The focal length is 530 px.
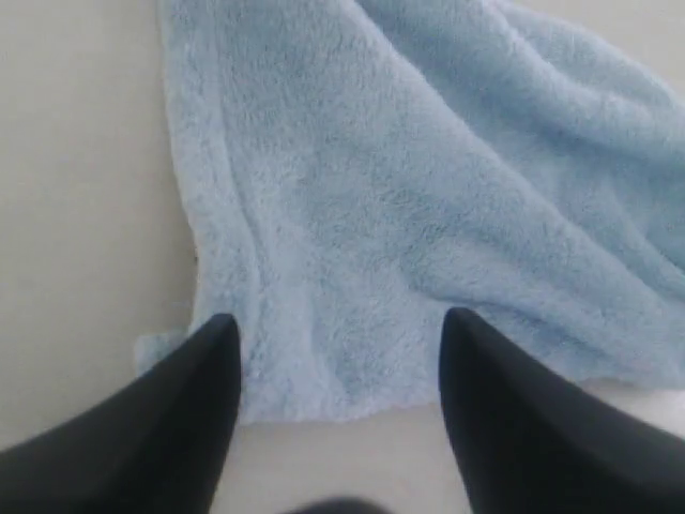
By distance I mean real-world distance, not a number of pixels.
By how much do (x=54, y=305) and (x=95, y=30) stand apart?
104mm

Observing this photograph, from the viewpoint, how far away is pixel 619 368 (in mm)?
254

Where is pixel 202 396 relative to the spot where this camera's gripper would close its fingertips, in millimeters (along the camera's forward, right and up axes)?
(-31, -25, 5)

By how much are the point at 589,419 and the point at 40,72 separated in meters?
0.199

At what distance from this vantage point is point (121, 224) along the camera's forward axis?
0.605ft

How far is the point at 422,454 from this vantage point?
8.23 inches

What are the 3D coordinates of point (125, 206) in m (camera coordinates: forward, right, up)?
(0.187, -0.076, 0.010)

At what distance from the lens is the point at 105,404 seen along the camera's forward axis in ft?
0.255

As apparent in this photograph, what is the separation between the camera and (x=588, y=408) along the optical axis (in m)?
0.076

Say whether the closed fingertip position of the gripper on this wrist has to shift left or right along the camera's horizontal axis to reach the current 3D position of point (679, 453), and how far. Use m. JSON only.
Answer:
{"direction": "right", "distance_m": 0.038}

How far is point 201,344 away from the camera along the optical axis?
0.097 meters

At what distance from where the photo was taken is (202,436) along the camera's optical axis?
0.291 ft

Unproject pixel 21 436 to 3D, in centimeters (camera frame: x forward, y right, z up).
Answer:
(15.6, -9.3, -6.0)

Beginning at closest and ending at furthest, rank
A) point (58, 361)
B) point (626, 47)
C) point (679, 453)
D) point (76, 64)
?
point (679, 453), point (58, 361), point (76, 64), point (626, 47)

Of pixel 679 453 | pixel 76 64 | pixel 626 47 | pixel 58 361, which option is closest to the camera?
pixel 679 453

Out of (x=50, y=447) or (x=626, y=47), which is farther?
(x=626, y=47)

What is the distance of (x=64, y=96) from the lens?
189 mm

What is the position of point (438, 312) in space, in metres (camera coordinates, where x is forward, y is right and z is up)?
(0.219, 0.041, -0.033)

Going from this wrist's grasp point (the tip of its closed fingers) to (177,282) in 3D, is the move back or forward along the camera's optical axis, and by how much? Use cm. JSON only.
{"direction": "forward", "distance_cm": 6.7}

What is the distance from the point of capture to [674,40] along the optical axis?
0.358m

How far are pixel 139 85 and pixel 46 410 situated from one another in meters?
0.118

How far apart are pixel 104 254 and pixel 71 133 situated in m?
0.045

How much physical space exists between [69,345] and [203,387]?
10.1 centimetres

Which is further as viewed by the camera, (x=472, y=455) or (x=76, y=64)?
(x=76, y=64)

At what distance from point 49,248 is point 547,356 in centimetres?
20.8

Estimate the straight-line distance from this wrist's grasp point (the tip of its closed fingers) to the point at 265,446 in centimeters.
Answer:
8.2
